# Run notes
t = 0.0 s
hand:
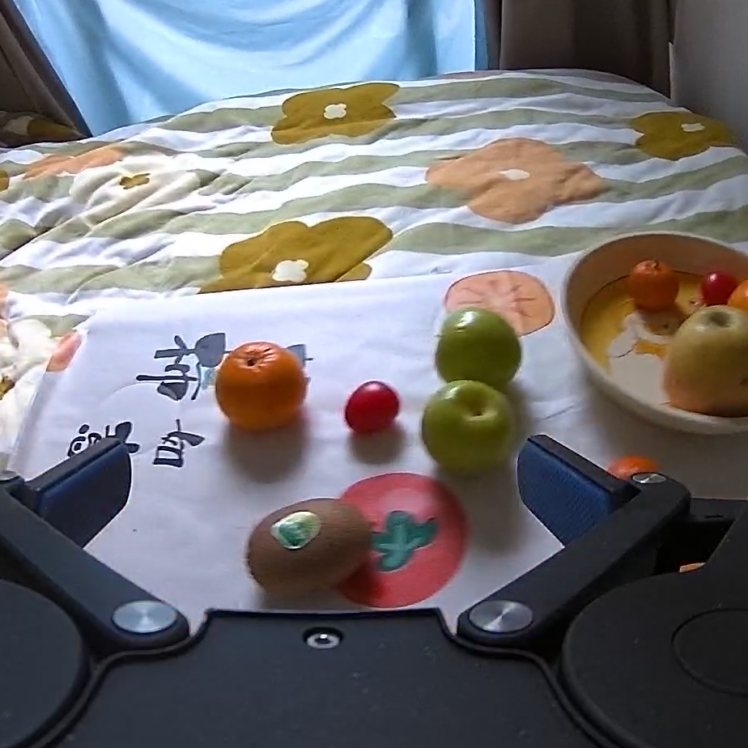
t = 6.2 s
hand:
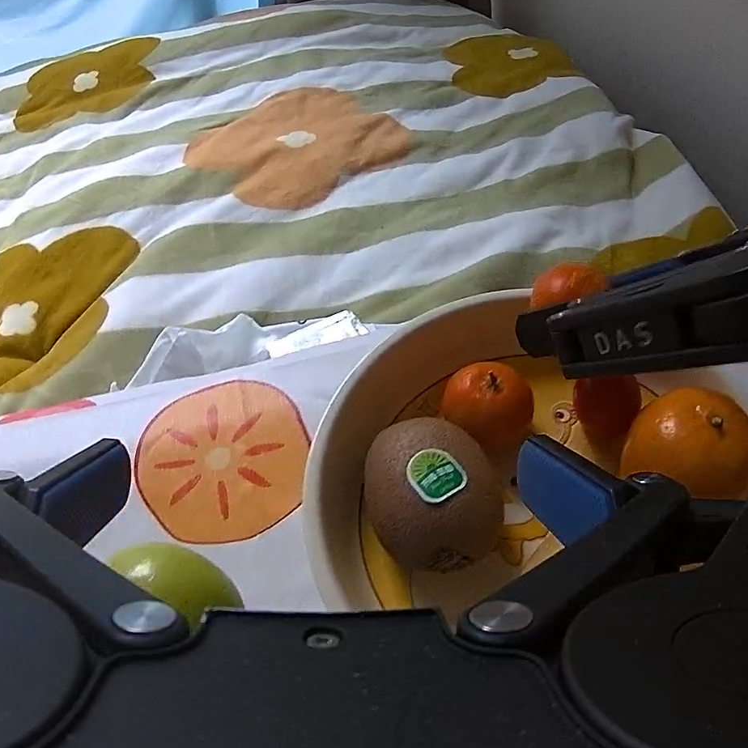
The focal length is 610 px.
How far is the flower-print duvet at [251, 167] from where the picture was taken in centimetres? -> 73.7
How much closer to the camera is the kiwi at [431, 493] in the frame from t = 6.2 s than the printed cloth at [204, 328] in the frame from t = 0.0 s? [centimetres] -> 27.3
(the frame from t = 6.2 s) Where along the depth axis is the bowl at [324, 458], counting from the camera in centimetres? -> 22.3
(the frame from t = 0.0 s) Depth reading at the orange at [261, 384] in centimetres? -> 36.2
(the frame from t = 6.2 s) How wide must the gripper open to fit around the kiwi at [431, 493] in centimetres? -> 4.9
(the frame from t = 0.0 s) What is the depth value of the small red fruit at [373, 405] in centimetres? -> 35.7
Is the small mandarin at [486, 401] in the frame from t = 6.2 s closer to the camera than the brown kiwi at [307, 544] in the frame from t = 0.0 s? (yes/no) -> yes
